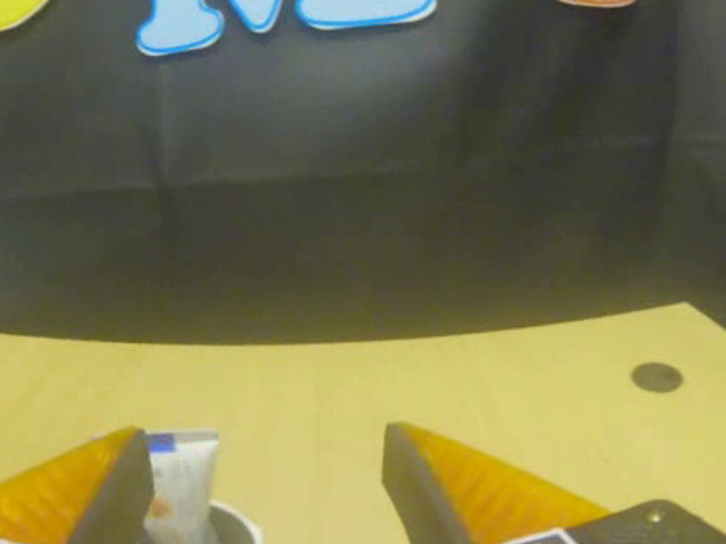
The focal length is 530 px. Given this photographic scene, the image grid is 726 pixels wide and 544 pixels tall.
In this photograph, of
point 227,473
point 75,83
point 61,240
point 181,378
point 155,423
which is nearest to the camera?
point 227,473

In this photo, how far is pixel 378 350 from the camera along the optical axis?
1.673 ft

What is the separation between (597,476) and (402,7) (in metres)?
0.53

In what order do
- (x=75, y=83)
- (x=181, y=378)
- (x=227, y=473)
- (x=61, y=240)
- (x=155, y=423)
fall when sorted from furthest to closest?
1. (x=61, y=240)
2. (x=75, y=83)
3. (x=181, y=378)
4. (x=155, y=423)
5. (x=227, y=473)

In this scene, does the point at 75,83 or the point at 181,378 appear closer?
the point at 181,378

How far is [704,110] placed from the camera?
0.52 m

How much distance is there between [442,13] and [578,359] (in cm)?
42.3

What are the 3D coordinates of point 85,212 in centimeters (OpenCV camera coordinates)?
(-34.3, -7.8, 56.8)

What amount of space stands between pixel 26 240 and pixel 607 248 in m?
0.75

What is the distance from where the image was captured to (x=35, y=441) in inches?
13.24

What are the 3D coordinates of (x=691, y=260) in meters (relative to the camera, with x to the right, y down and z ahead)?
(0.453, 0.000, 0.596)

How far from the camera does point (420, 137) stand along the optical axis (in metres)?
0.53

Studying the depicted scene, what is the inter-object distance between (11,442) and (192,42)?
504 mm

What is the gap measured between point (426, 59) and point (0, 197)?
0.58m

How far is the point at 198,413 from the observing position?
0.40m

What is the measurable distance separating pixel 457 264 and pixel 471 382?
185 millimetres

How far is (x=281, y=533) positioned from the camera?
28.4cm

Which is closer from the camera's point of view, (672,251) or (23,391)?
(23,391)

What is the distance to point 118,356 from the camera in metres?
0.48

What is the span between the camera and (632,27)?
19.12 inches

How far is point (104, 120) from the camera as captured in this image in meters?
0.53

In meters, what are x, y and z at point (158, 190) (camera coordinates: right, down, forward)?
(-0.237, -0.106, 0.559)

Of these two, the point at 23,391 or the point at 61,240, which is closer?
the point at 23,391
